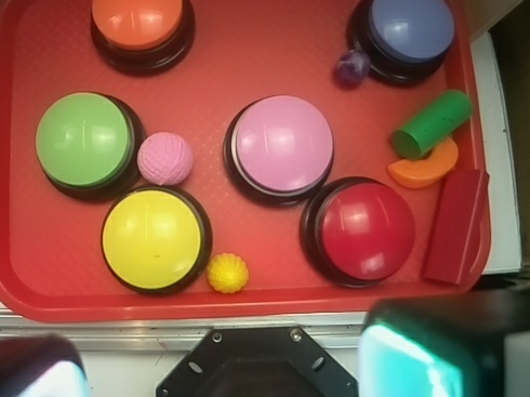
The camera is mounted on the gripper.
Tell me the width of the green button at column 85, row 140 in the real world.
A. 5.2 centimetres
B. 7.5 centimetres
B
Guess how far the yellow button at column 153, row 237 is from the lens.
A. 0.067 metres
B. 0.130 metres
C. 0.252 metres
C
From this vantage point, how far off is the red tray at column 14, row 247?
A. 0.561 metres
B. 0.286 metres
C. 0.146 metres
B
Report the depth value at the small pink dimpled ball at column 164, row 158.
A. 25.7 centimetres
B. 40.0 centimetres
A
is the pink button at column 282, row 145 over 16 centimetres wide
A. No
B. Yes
A
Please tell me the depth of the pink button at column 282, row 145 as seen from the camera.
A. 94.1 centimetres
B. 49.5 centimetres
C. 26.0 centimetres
C
